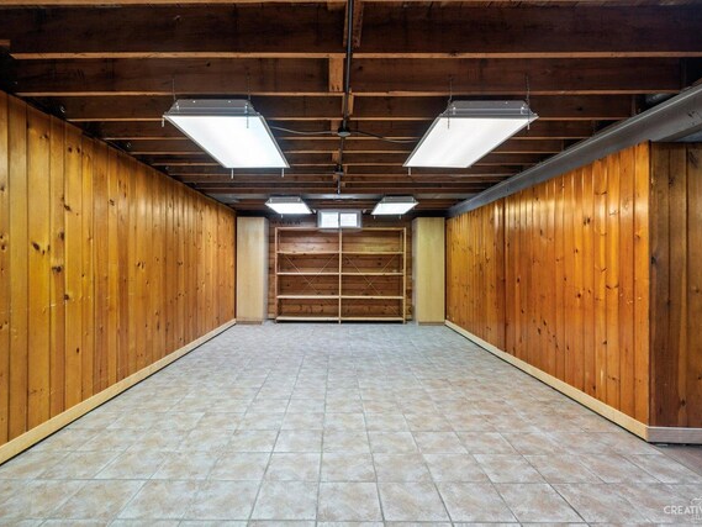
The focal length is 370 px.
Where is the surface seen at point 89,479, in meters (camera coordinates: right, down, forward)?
(-1.53, 1.27, 2.22)

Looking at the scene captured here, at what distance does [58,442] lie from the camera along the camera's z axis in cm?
268

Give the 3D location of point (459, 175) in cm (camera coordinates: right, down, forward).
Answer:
(136, -109, 455)

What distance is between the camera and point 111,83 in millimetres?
2447

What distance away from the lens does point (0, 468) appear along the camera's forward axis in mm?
2341

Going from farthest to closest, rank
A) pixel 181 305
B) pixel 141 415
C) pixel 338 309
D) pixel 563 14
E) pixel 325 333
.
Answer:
pixel 338 309, pixel 325 333, pixel 181 305, pixel 141 415, pixel 563 14

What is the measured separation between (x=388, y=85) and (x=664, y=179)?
2.10 meters

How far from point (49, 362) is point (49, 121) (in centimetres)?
179

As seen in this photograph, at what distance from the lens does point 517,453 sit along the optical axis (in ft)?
8.04

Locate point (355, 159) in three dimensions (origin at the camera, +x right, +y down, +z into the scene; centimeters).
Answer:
(6, -111, 395)

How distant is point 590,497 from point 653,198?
2.05 meters

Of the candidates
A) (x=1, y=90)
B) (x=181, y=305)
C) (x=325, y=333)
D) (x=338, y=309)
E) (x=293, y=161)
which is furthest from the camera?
(x=338, y=309)

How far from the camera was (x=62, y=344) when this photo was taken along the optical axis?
115 inches

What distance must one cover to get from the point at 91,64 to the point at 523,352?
190 inches

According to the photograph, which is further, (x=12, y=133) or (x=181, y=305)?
(x=181, y=305)

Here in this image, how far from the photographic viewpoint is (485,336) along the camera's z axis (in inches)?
218

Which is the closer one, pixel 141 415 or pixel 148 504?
pixel 148 504

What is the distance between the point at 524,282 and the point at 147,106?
4.19m

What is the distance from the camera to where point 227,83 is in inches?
95.2

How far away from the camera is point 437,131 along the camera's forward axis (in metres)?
2.54

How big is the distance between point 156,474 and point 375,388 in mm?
2079

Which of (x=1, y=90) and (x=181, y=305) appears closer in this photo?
(x=1, y=90)

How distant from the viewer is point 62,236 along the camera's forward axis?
116 inches
